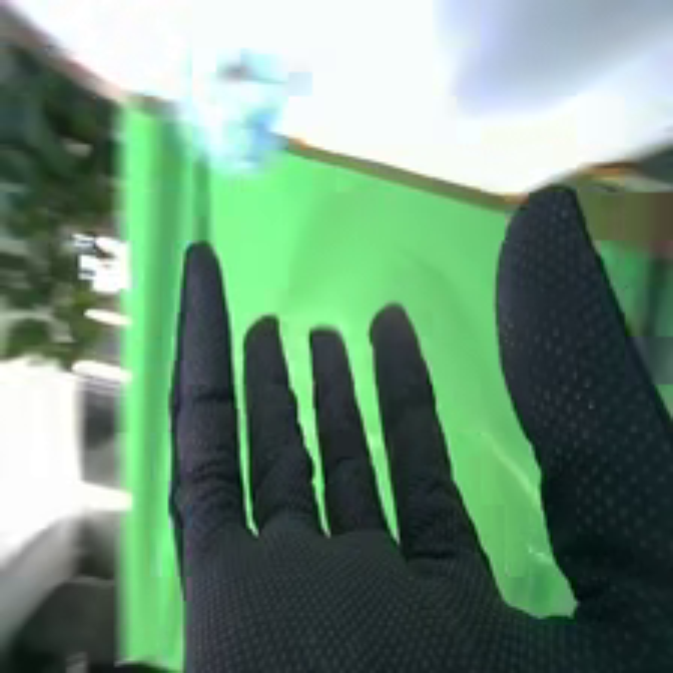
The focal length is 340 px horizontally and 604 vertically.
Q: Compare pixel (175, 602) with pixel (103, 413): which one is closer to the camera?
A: pixel (175, 602)
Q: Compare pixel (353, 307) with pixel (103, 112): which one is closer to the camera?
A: pixel (353, 307)
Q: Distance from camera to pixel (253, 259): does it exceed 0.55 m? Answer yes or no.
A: Yes.
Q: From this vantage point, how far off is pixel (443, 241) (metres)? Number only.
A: 1.101
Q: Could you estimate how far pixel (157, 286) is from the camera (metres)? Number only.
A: 1.167
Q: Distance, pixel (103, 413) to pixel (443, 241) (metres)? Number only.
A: 4.163
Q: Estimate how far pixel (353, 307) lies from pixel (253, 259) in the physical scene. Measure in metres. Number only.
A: 0.343
